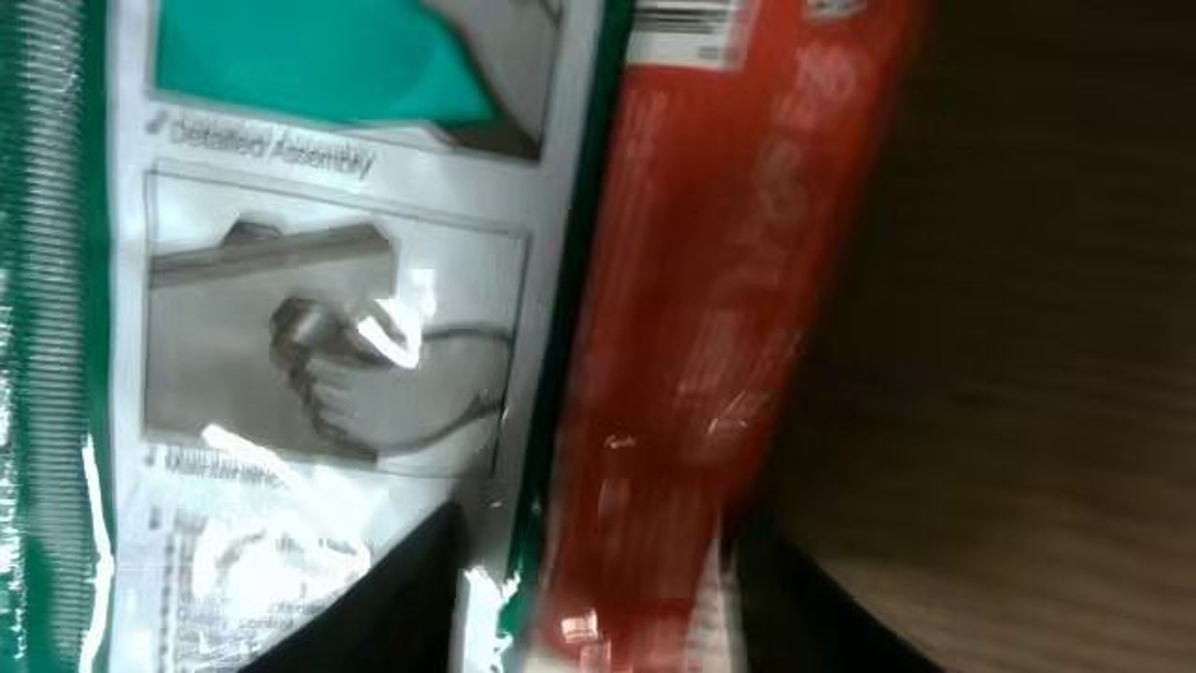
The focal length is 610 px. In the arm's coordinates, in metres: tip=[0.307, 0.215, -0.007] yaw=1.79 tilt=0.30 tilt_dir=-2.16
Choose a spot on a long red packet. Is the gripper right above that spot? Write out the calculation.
Long red packet: pixel (744, 141)
Where the gripper would land: (591, 556)
Error right in the image ≈ 0.020 m
Error up in the image ≈ 0.061 m
Image right, in the arm's axes = (cos(yaw), sin(yaw)) = (cos(1.79), sin(1.79)) = (-0.217, 0.976)
Image up, in the arm's axes = (-sin(yaw), cos(yaw)) = (-0.976, -0.217)
Move = error right · image right + error up · image up = 0.020 · (-0.217, 0.976) + 0.061 · (-0.976, -0.217) = (-0.064, 0.006) m
Goal = tip + move = (0.307, 0.215) + (-0.064, 0.006) = (0.243, 0.221) m
Distance to move = √((-0.064)² + 0.006²) = 0.064 m
Lined up (within 0.02 m)? 0.064 ≥ 0.02, so no
